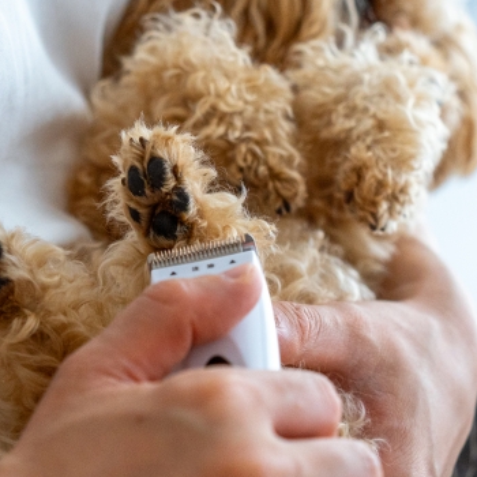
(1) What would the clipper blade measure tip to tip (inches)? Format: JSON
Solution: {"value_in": 1.6}
